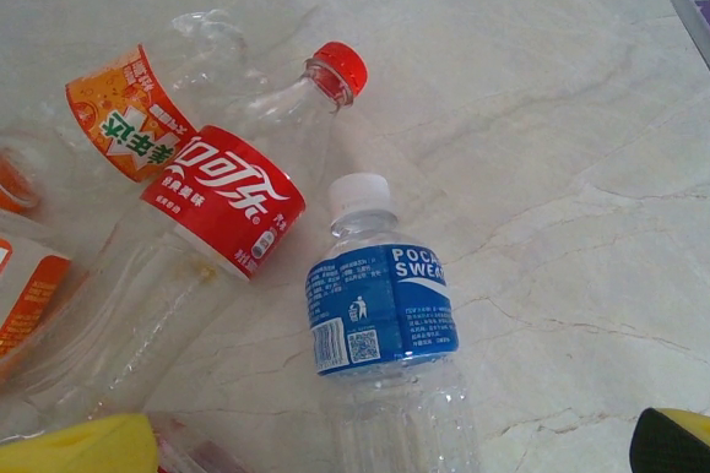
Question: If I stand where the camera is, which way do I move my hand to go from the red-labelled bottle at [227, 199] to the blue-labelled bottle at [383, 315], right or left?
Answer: right

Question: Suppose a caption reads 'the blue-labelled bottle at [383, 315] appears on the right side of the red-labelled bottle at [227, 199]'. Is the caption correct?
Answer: yes

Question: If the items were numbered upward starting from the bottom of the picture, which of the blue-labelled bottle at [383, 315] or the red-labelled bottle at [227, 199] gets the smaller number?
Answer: the blue-labelled bottle

